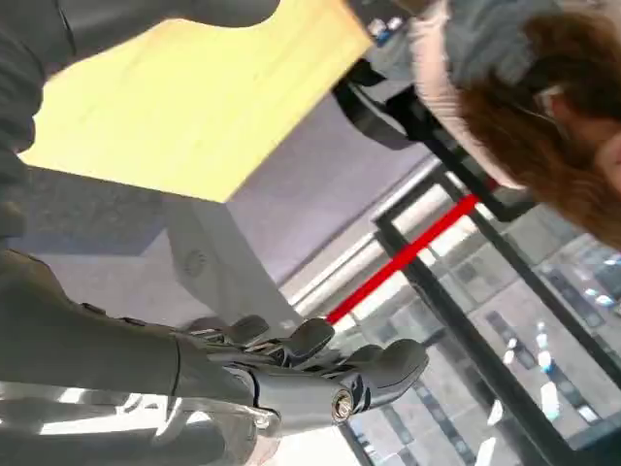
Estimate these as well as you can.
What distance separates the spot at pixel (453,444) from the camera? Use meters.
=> 3.18 meters.
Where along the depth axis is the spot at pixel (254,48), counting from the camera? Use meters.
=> 0.50 meters.
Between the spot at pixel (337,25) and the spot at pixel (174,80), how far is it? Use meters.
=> 0.23 meters.
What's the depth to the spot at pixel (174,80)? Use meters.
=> 0.47 meters.
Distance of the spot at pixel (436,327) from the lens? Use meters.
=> 3.39 meters.
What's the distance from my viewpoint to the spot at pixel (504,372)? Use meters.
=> 3.02 meters.
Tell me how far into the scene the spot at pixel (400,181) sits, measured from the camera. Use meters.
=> 3.34 meters.
